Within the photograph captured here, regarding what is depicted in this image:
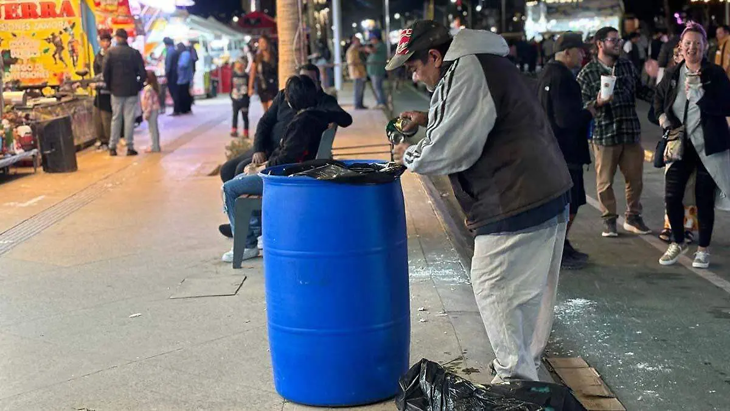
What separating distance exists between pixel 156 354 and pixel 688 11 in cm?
3527

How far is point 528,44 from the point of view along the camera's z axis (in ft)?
132

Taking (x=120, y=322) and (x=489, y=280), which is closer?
(x=489, y=280)

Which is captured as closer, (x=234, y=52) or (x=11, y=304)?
(x=11, y=304)

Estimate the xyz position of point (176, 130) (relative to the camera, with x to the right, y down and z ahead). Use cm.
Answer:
(-407, -162, 1925)

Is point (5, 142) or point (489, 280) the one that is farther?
point (5, 142)

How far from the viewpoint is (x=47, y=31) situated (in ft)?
51.0

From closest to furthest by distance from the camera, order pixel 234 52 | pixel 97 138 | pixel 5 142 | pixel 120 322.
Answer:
pixel 120 322 → pixel 5 142 → pixel 97 138 → pixel 234 52

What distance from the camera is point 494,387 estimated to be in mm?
3781

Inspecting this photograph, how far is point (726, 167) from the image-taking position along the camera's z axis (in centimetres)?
696

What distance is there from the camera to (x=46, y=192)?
1105cm

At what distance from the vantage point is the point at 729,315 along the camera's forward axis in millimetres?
5867

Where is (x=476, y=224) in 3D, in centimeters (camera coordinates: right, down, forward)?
(49, 8, 389)

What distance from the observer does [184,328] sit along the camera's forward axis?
550cm

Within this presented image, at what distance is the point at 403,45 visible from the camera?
12.9ft

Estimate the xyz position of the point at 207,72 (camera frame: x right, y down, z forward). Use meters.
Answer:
(-5.71, -4.82, 32.22)

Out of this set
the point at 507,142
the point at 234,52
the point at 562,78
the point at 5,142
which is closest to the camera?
the point at 507,142

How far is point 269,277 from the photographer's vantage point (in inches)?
163

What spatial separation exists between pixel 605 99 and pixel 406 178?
11.7 ft

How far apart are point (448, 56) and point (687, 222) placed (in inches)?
182

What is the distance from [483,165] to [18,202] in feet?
26.1

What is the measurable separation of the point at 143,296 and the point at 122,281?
1.72 feet

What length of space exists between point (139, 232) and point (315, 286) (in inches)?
195
